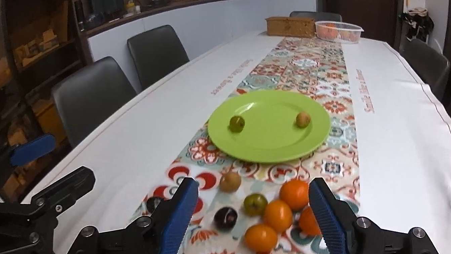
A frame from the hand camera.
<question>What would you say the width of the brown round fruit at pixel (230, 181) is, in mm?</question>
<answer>27mm.</answer>
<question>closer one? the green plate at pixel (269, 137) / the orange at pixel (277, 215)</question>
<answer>The orange.</answer>
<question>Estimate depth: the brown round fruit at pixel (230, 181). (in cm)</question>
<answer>25.9cm.</answer>
